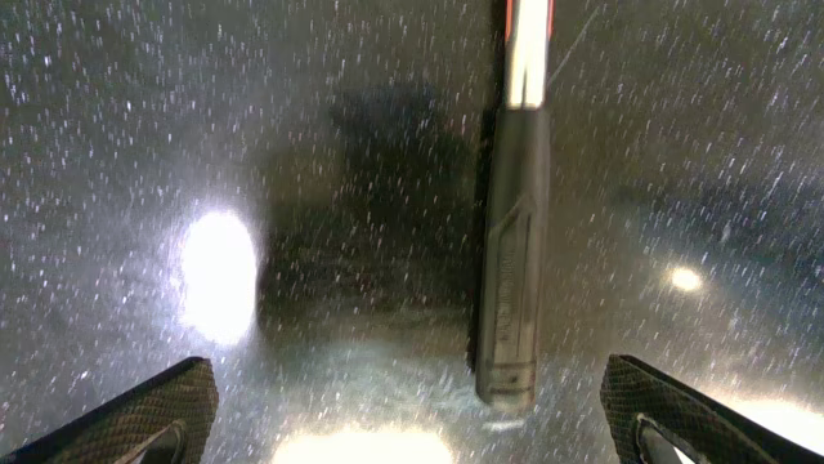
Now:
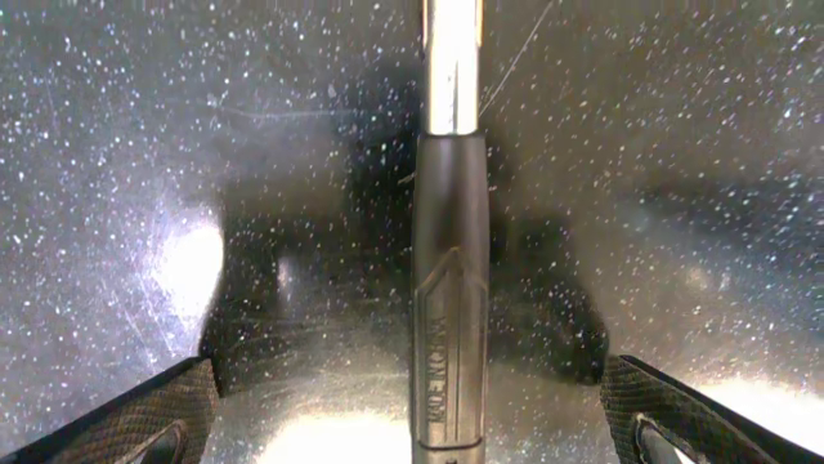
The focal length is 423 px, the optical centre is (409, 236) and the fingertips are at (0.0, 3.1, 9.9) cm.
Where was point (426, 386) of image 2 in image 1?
[495, 311]
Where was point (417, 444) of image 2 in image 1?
[483, 363]
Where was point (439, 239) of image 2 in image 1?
[515, 186]
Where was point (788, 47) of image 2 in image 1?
[777, 43]
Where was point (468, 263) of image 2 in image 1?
[535, 208]
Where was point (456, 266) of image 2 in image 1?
[526, 210]
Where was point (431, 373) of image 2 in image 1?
[500, 301]
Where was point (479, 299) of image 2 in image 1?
[541, 241]
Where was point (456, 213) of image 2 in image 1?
[527, 166]
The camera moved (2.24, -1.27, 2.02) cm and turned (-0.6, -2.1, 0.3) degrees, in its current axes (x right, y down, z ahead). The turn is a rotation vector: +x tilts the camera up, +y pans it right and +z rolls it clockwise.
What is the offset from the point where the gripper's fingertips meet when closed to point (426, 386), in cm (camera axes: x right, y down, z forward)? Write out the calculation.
Match in image 1: (495, 311)
Lens distortion: small
Corrected for the turn = (495, 311) rotated by (0.6, 2.1, -0.3) degrees = (511, 307)
Shift in x = 511 - 426 = 85 px
Pixels from centre = 511 - 409 = 102 px
Depth = (focal length * move right - pixels from centre * move ahead) / shift = (423 * 2.24 - 102 * 2.02) / 85 = (947.52 - 206.04) / 85 = 741.48 / 85 = 8.7 cm
Right of the camera = (x - centre x) * depth / focal length = (426 - 409) * 8.7 / 423 = 0.3 cm
Down from the camera = (y - centre y) * depth / focal length = (386 - 236) * 8.7 / 423 = 3.1 cm
From the fingertips = (right, down, depth) - fingertips = (0.3, 3.1, 8.7) - (0.0, 3.1, 9.9) = (0.3, 0.0, -1.2) cm
If I closed now, would that point be between the fingertips? yes
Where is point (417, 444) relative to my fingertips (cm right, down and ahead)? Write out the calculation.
Match in image 1: (483, 363)
Lens distortion: small
Corrected for the turn = (483, 363) rotated by (0.6, 2.1, -0.3) degrees = (499, 359)
Shift in y = 359 - 444 = -85 px
Pixels from centre = 359 - 236 = 123 px
Depth = (focal length * move down - pixels from centre * move ahead) / shift = (423 * (-1.27) - 123 * 2.02) / (-85) = (-537.21 - 248.46) / (-85) = -785.67 / (-85) = 9.2 cm
Right of the camera = (x - centre x) * depth / focal length = (417 - 409) * 9.2 / 423 = 0.2 cm
Down from the camera = (y - centre y) * depth / focal length = (444 - 236) * 9.2 / 423 = 4.5 cm
From the fingertips = (right, down, depth) - fingertips = (0.2, 4.5, 9.2) - (0.0, 3.1, 9.9) = (0.2, 1.4, -0.7) cm
If I closed now, would that point be between the fingertips? yes
